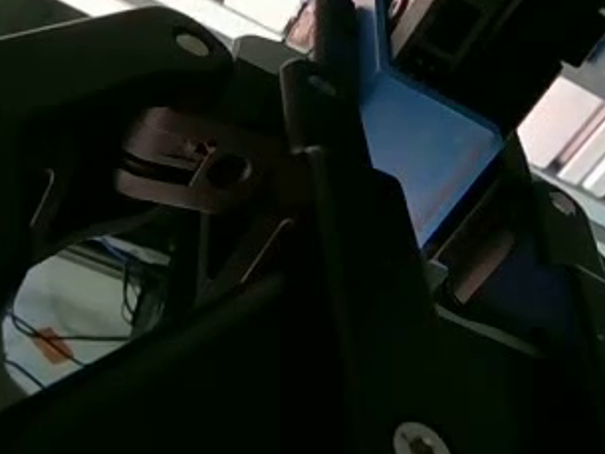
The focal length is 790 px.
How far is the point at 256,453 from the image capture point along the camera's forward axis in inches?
2.68

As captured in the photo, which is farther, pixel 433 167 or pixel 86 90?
pixel 433 167

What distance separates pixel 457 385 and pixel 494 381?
0.013 meters

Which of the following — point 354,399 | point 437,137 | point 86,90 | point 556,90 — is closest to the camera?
point 354,399

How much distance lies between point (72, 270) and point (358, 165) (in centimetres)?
136.1

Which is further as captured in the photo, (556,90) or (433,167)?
(556,90)

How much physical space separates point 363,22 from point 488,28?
0.029 meters

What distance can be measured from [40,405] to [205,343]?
0.052 feet

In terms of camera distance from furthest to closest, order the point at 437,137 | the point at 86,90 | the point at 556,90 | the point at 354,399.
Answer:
1. the point at 556,90
2. the point at 437,137
3. the point at 86,90
4. the point at 354,399

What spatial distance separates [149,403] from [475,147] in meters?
0.078

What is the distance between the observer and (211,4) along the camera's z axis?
14.37 inches

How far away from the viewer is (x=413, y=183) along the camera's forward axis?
0.133m

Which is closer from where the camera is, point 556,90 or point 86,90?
point 86,90

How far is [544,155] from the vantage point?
40.7 centimetres

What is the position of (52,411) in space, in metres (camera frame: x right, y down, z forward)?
(-0.019, 0.014, 0.064)

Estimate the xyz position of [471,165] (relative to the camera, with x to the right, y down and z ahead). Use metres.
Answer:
(0.028, -0.010, 0.130)

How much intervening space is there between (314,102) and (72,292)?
4.547ft

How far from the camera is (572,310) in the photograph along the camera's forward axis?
0.097m

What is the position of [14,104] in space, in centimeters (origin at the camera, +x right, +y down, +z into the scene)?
(-3.1, -1.3, 8.5)

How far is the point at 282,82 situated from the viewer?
0.114 metres

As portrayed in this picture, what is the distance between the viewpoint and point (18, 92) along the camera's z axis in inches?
3.42

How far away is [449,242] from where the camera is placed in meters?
0.137

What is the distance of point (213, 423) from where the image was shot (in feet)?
0.226
